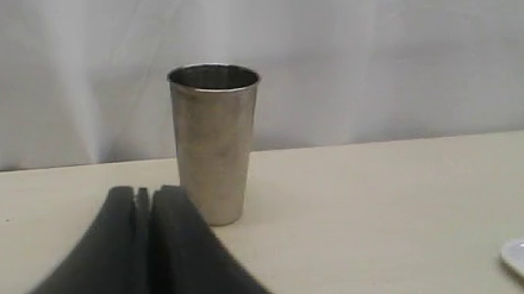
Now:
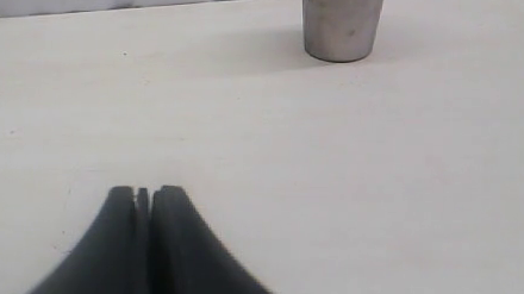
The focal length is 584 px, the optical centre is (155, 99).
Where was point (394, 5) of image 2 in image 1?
[258, 169]
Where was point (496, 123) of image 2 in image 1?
[350, 283]
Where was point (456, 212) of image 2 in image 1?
out of view
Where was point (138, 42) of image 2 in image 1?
[22, 207]
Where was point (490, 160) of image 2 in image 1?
out of view
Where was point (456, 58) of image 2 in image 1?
[314, 220]
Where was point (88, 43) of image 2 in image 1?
out of view
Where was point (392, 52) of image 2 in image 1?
[260, 215]
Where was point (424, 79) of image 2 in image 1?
[288, 241]
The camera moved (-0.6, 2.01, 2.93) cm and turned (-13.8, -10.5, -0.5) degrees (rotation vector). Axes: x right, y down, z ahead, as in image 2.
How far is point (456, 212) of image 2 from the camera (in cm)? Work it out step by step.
In image 1: out of view, so can't triangulate
Depth ≈ 36.8 cm
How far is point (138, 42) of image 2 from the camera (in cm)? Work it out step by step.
In image 1: (22, 207)
Lens distortion: small
With the camera's turn undone = (22, 207) rotated by (13.8, 10.5, 0.5) degrees = (133, 63)
Shift in y = 63 − 42 = 21 px
Pixels from centre = 63 − 99 = -36 px
Depth = (focal length × move down − pixels from centre × move ahead) ÷ shift = (584 × 2.01 − (-36) × 2.93) ÷ 21 = (1173.84 − (-105.48)) ÷ 21 = 1279.32 ÷ 21 = 60.9 cm
